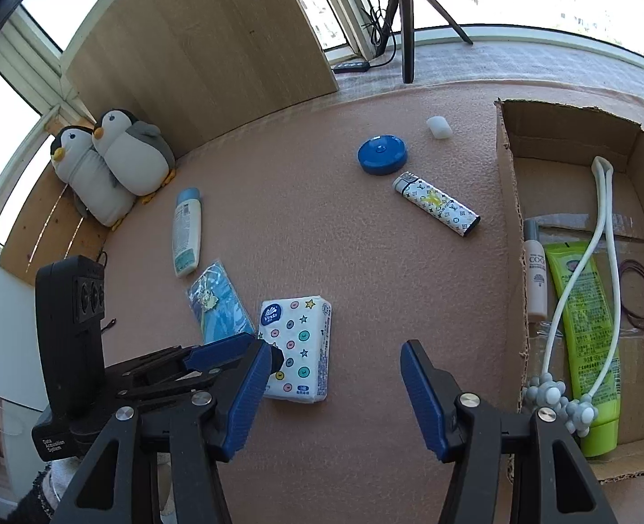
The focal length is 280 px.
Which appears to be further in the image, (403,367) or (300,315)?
(300,315)

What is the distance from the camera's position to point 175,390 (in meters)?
0.12

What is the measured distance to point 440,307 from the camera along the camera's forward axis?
0.18 metres

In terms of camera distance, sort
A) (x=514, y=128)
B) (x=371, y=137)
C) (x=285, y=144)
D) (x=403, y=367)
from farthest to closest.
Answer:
1. (x=285, y=144)
2. (x=371, y=137)
3. (x=514, y=128)
4. (x=403, y=367)

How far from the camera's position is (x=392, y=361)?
0.18 m

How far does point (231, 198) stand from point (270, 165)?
6.8 centimetres

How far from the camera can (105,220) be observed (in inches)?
20.34

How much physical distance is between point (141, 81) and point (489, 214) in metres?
0.62

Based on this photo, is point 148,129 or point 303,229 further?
point 148,129

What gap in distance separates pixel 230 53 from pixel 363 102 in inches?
9.47

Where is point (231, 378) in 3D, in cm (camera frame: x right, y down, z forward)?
(-3.2, 4.1, 8.8)

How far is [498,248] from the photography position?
180 mm

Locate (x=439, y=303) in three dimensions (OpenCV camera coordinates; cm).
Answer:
(8.4, 2.9, 18.4)

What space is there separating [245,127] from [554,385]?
21.13 inches

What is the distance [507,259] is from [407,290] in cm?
8.3

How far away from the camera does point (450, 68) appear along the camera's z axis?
0.31 meters

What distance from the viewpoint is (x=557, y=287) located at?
0.454ft

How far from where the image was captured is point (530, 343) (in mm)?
137

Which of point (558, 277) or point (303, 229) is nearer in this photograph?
point (558, 277)

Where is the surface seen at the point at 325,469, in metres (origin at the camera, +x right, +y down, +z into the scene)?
(0.001, 0.150, 0.160)

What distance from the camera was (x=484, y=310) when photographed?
16.7cm

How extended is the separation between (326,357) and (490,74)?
42.2cm

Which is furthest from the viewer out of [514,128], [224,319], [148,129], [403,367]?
[148,129]
